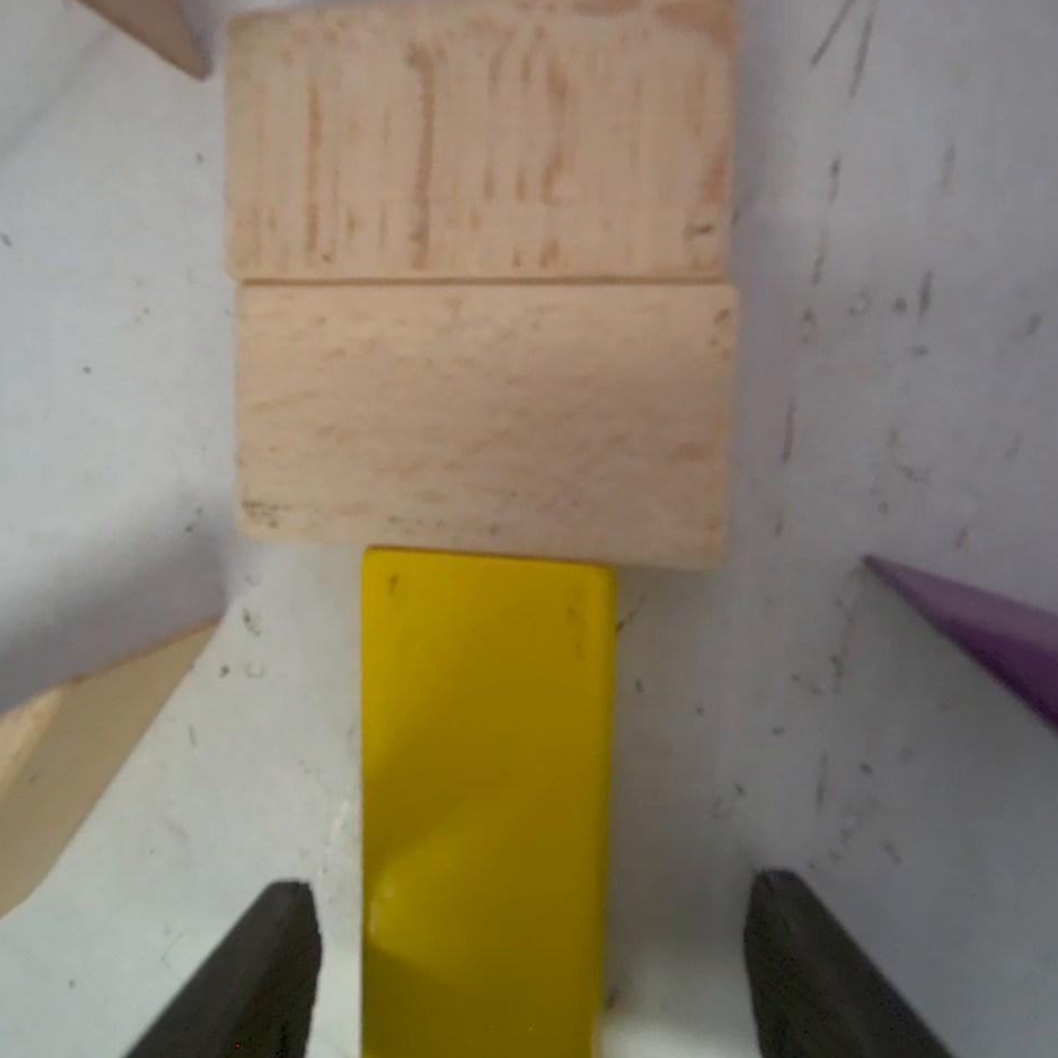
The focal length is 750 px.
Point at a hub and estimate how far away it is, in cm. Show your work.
Pixel: (484, 304)
Opposite edges: (237, 426), (733, 426)
Apparent size = 733 − 237 = 496 px
Physical size ≈ 6.2 cm
Distance from the camera = focal length × physical size ÷ apparent size = 750 × 6.2 ÷ 496 = 9.4 cm
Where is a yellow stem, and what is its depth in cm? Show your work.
Pixel: (484, 720)
Opposite edges: (362, 860), (609, 861)
Apparent size = √((609 − 362)² + (861 − 860)²) = 247 px
Physical size ≈ 3.3 cm
Distance from the camera = focal length × physical size ÷ apparent size = 750 × 3.3 ÷ 247 = 10.0 cm
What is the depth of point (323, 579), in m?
0.110
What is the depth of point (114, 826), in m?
0.121
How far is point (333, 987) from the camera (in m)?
0.115
